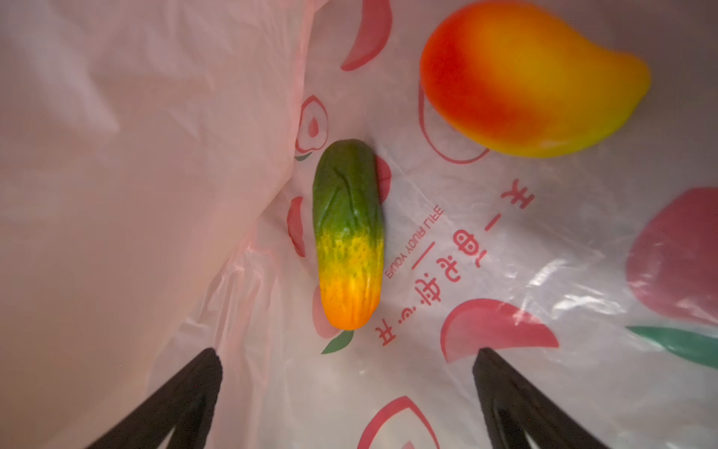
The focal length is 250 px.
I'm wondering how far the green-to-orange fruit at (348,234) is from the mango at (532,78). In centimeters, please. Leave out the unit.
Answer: 11.7
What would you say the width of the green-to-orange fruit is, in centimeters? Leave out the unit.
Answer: 4.9
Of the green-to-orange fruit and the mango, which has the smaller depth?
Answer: mango
